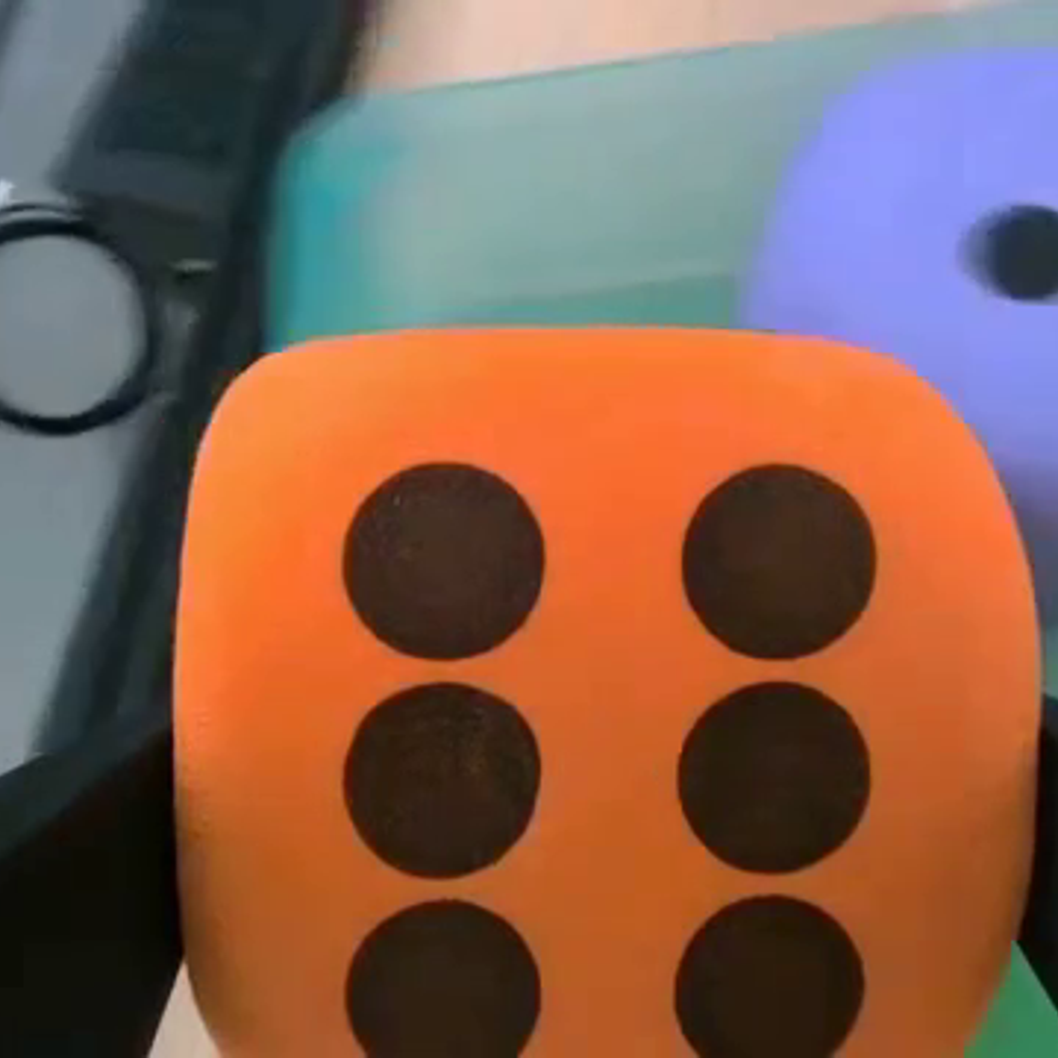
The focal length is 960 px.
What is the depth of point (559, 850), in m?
0.076
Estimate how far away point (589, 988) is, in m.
0.076
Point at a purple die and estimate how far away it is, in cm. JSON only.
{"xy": [959, 195], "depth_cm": 14.2}
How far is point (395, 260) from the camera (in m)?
0.251
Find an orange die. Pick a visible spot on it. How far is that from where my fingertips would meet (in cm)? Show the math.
Where the fingertips would meet: pixel (590, 705), depth ≈ 11.0 cm
Orange die: pixel (606, 662), depth ≈ 7.7 cm
Forward = object depth − fingertip depth = 7.7 − 11.0 = -3.3 cm
Right of the fingertips ≈ -0.2 cm
Down from the fingertips ≈ -0.9 cm
Straight-line distance = √(forward² + right² + down²) = √((-3.3)² + (-0.2)² + (-0.9)²) = 3.4 cm
